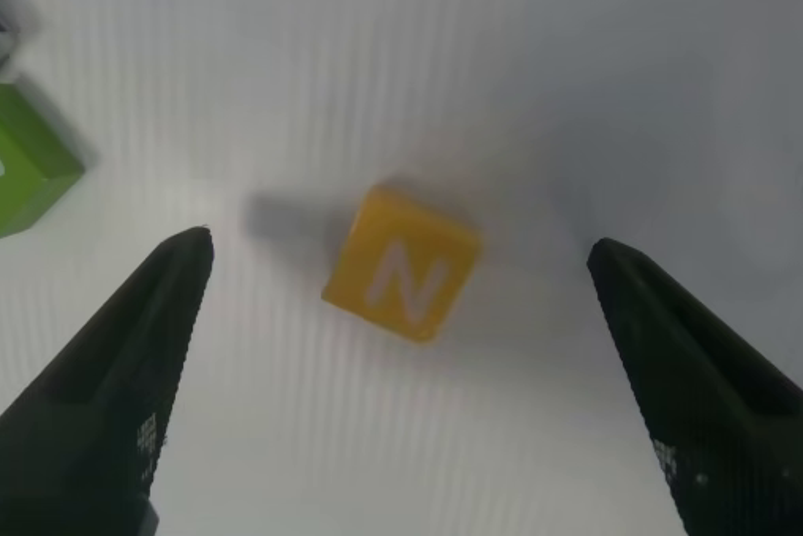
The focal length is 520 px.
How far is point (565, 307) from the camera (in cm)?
13.3
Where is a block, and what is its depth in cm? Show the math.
Position in the image: (411, 250)
Edge pixels: (348, 240), (457, 292)
Size in the image = √((457 − 348)² + (292 − 240)²) = 121 px
Real size ≈ 2.8 cm
Distance = focal length × real size ÷ size in the image = 520 × 2.8 ÷ 121 = 12.0 cm
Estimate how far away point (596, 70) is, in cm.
11.6
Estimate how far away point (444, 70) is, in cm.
12.1
